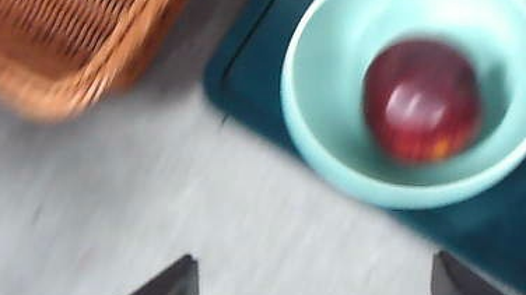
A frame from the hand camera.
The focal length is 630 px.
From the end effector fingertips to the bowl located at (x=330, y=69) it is 206 millimetres.
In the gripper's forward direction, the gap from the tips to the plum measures 161 millimetres.
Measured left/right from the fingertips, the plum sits 47 millimetres to the right.
